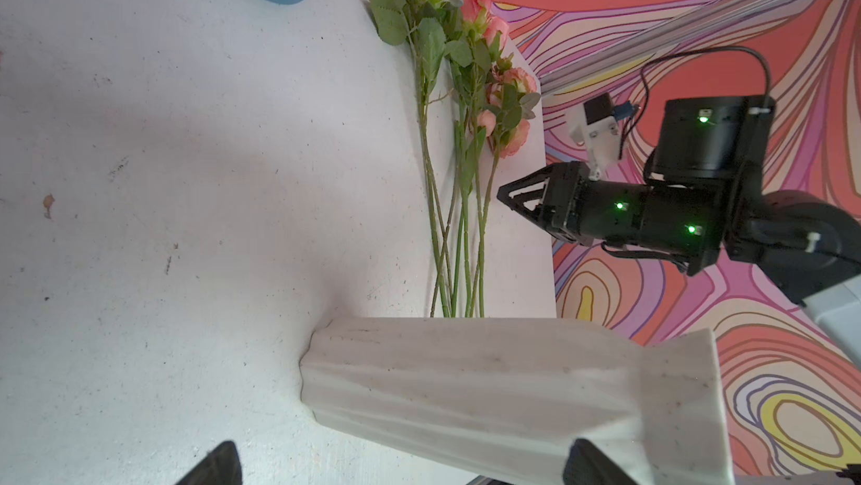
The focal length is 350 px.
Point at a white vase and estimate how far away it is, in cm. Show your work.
Pixel: (482, 395)
Endpoints: (310, 347), (726, 432)
Size in the image = √((726 − 310)² + (432 − 347)²) = 425 px
True size ≈ 22.7 cm
Depth = focal length × true size / size in the image = 350 × 22.7 / 425 = 18.7 cm
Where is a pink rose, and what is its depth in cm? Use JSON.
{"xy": [521, 133], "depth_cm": 53.9}
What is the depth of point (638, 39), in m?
0.732
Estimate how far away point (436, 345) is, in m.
0.204
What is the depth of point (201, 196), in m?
0.222
